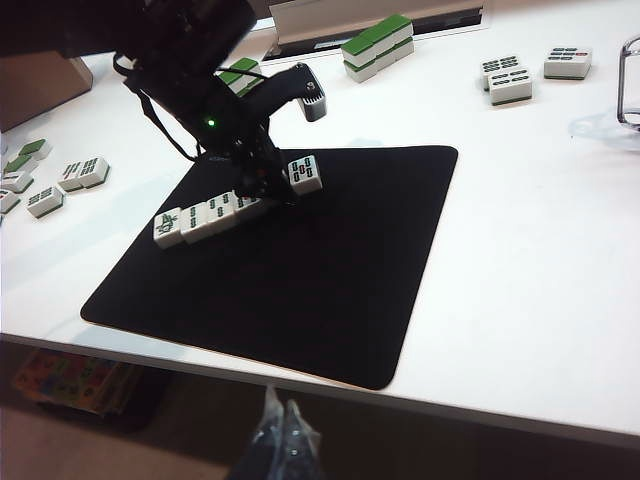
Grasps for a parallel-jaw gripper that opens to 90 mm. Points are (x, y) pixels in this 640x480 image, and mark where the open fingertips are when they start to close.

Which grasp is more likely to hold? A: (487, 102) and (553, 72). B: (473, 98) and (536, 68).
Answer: B

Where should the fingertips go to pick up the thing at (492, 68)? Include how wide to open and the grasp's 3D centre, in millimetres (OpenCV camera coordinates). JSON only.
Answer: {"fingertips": [[476, 92], [534, 77]], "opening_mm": 66, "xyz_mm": [214, -184, 547]}

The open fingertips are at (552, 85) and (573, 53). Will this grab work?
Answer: Yes

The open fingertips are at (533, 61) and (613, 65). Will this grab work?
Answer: Yes

